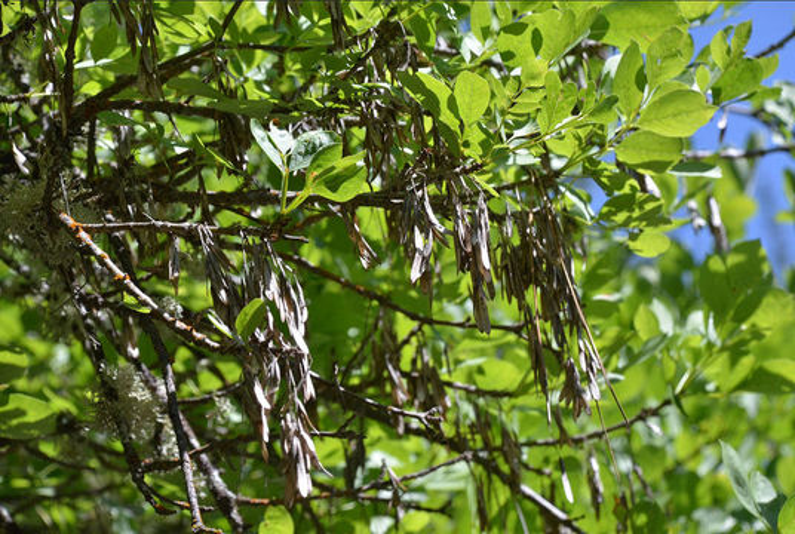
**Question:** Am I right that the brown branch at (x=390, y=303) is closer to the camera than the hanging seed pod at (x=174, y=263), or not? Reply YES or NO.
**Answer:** NO

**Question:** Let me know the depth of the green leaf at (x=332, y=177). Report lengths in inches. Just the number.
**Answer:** 24.8

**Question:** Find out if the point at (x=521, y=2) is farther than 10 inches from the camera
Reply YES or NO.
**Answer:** YES

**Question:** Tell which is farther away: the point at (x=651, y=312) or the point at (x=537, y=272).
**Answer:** point at (x=651, y=312)

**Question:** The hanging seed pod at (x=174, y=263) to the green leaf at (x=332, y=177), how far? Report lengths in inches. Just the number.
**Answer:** 3.6

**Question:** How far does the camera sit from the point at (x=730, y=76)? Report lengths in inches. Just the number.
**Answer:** 29.0

